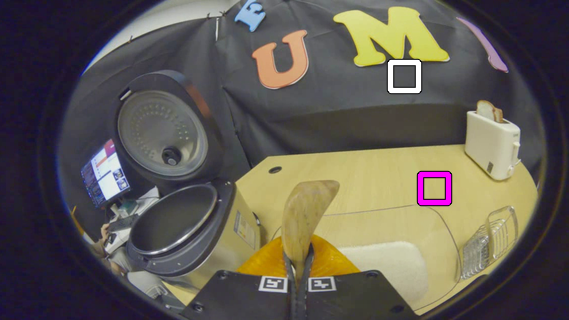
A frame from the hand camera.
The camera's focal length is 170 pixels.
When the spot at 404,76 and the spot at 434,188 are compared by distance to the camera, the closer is the spot at 434,188.
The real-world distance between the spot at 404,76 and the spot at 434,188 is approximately 407 mm.
